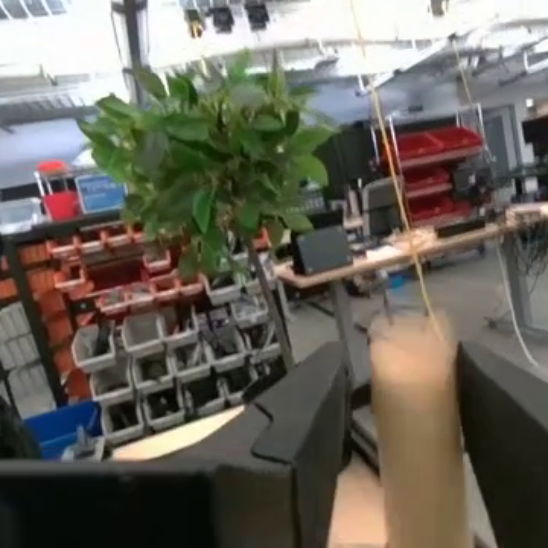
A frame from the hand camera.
<question>From the fingertips, how far forward (along the gripper axis) is the potted plant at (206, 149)?</question>
<answer>Around 321 mm forward.</answer>
<question>Operator question: is the potted plant to the gripper's left in this view?</question>
<answer>yes</answer>
<question>In the gripper's own frame, where vertically is the potted plant compared with the gripper's line of pointing?</question>
<answer>Shift 10 mm up to line up.</answer>
